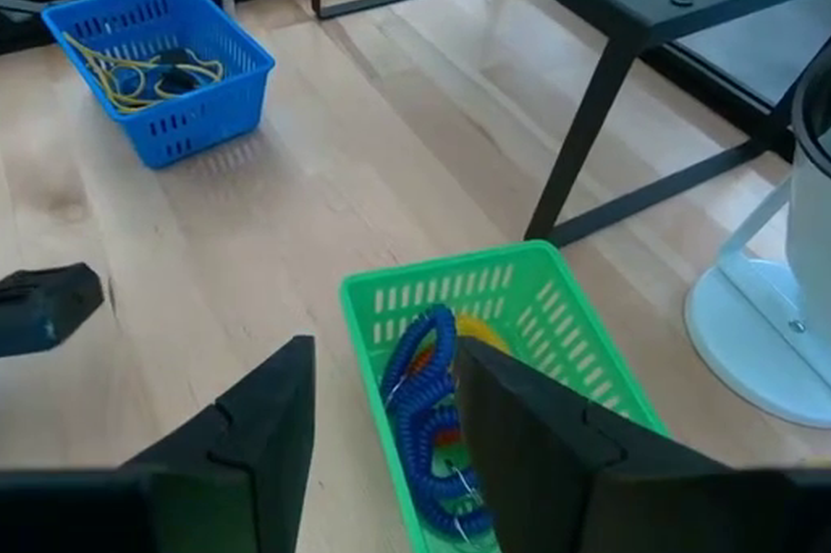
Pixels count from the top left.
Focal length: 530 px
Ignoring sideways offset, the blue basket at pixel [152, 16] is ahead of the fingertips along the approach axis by 14.9 inches.
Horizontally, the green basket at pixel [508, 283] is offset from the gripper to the right.
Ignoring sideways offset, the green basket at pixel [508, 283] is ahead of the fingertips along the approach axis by 6.4 inches.
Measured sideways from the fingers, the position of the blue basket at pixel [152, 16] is 6.6 inches left.
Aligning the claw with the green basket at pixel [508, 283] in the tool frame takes 3.0 inches right and 1.9 inches down.
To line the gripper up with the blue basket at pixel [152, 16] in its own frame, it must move 3.9 inches up.
